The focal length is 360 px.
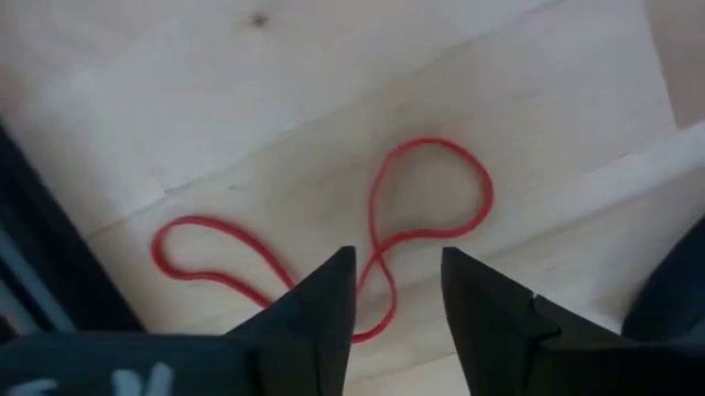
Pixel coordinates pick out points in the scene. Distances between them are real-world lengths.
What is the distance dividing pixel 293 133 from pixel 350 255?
4.1 cm

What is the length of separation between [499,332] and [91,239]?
136 mm

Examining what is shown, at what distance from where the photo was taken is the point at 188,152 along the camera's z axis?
0.114 m

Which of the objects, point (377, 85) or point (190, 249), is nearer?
point (377, 85)

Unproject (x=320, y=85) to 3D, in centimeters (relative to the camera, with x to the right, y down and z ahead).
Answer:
(-1.0, -3.4, 10.5)

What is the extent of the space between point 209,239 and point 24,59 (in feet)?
0.262

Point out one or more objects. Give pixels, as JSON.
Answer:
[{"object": "red rubber band", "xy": [375, 238]}]

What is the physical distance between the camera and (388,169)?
109 millimetres

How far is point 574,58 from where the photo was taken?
0.096 meters

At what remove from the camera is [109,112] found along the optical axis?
11.3 centimetres

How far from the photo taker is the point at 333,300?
71mm

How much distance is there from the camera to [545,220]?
109 mm

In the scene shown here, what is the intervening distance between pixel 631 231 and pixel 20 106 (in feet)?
0.649

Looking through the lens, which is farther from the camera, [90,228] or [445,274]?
[90,228]

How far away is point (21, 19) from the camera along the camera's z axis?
0.108 metres

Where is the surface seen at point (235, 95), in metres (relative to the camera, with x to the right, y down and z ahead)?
(-0.037, -0.032, 0.108)

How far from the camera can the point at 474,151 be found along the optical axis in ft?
0.346
